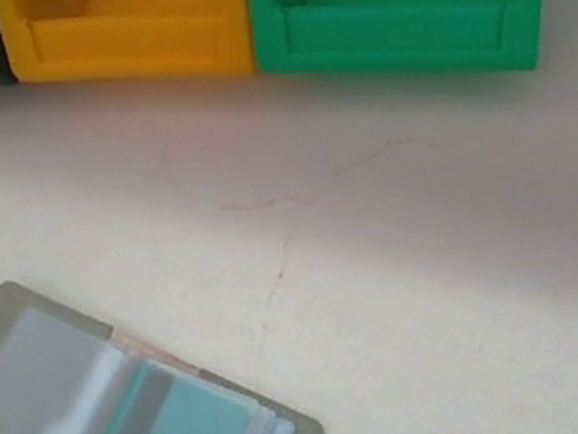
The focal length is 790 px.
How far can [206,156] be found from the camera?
367 millimetres

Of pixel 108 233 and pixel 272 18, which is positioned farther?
pixel 108 233

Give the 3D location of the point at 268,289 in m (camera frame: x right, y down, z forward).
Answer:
(-0.009, 0.031, 0.335)

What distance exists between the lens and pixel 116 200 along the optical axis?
1.212 ft

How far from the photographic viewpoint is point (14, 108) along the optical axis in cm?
40.5

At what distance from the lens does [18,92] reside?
0.41 m

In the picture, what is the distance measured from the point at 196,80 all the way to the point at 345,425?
0.18 metres

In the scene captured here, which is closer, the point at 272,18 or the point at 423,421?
the point at 423,421

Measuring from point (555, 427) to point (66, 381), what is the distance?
0.19 meters

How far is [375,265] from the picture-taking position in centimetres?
32.8

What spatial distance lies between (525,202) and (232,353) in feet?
0.45

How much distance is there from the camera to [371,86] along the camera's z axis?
361 millimetres

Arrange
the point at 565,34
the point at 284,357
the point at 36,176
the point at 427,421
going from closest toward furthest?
the point at 427,421
the point at 284,357
the point at 565,34
the point at 36,176

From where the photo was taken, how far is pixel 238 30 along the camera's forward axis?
337mm

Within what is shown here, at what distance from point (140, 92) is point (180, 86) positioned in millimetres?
21

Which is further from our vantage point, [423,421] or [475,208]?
[475,208]

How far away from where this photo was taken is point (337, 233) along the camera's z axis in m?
0.34

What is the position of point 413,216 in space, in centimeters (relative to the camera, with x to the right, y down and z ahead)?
(5.3, -0.1, 33.3)

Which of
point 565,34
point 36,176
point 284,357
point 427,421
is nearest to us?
point 427,421

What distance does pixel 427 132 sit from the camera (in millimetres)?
346

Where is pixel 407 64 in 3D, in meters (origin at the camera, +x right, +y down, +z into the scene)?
(0.051, -0.065, 0.329)

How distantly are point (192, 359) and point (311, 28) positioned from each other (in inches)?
5.82

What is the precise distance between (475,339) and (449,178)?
7.1 cm
